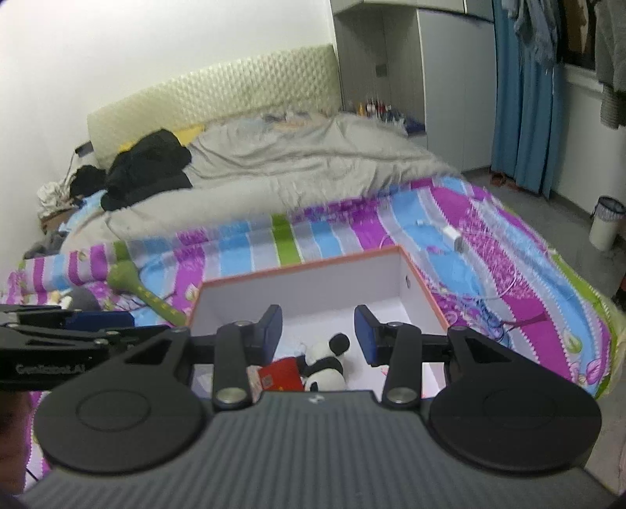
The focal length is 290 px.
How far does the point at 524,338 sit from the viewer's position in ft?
1.107

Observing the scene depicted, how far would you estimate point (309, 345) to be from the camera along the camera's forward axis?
45.4 cm

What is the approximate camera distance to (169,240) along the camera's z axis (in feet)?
2.330

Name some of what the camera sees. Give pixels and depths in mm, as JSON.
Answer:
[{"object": "panda plush", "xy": [327, 364], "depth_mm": 365}, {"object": "green plush stick", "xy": [129, 274], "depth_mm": 631}, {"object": "red packet", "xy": [282, 376], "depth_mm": 325}]

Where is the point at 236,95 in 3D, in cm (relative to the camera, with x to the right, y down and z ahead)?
(-53.0, -97.7, 168.7)

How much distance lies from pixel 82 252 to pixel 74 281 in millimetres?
98

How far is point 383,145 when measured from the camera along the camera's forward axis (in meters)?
1.008

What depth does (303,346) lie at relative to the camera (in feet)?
1.490

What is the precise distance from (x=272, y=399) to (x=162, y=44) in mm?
2211

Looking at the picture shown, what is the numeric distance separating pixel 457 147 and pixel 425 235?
1.592m

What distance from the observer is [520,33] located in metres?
0.730

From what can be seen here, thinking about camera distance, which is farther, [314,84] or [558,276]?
[314,84]

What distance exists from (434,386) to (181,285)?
1.816ft

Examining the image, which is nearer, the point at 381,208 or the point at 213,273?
the point at 213,273

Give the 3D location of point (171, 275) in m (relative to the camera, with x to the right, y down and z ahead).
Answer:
(-0.359, 0.077, 0.652)

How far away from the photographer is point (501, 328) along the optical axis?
0.379 metres

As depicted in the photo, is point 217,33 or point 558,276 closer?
point 558,276

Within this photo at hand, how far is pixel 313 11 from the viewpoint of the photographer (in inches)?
61.62
